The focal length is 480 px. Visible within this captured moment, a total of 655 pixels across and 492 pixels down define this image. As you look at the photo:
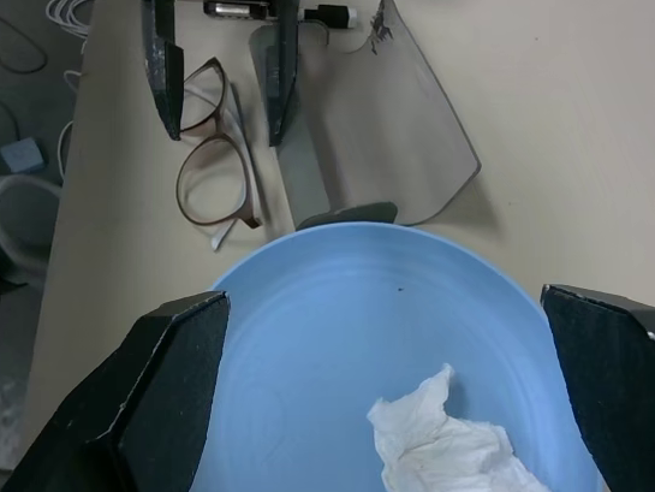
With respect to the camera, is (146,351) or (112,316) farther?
(112,316)

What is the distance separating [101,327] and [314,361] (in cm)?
10.1

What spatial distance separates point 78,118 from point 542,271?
28.1 cm

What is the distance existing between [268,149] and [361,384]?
0.471 feet

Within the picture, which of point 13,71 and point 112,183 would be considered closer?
point 112,183

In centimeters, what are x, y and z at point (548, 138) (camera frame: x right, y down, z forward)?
(14.2, -6.9, 30.4)

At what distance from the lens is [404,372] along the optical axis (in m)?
0.216

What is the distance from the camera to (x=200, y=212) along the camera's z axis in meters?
0.257

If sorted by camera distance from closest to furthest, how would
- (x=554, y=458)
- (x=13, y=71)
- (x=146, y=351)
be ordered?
(x=146, y=351) → (x=554, y=458) → (x=13, y=71)

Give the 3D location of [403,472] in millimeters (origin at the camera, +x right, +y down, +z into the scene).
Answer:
(30, 88, 182)

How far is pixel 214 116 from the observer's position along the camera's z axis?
11.41 inches

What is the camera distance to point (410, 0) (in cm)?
36.1

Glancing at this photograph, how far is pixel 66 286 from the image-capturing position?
0.230 meters

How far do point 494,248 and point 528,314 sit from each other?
0.171 feet

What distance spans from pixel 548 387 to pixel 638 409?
14.9cm

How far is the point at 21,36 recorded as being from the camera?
1269 mm

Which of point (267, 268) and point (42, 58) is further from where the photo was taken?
point (42, 58)

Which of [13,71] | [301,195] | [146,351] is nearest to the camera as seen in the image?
[146,351]

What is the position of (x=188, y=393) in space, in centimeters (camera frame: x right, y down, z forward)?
(-2.3, 2.5, 7.8)

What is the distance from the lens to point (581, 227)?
27.3cm

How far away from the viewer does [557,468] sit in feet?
0.629

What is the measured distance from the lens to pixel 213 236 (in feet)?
0.822

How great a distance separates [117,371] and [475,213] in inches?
9.37
